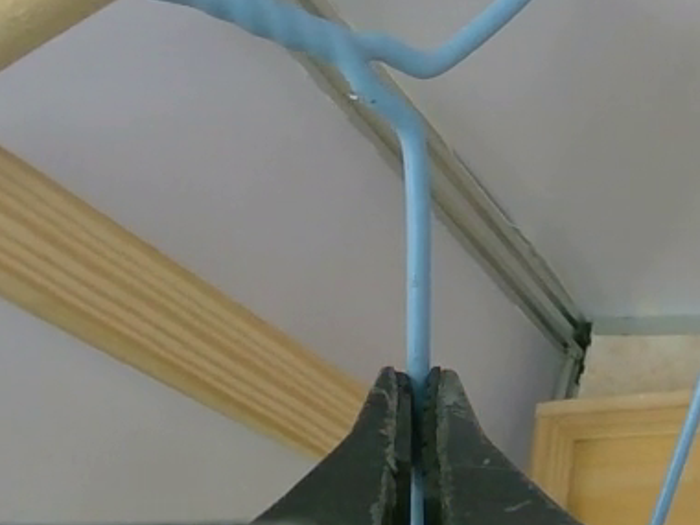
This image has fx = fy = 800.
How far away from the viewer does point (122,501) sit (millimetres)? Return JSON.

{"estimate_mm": 439}

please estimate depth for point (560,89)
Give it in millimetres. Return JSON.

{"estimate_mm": 539}

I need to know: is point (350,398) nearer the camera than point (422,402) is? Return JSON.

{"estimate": false}

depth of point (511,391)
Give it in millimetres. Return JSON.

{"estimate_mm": 711}

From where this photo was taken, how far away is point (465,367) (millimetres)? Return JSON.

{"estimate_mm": 666}

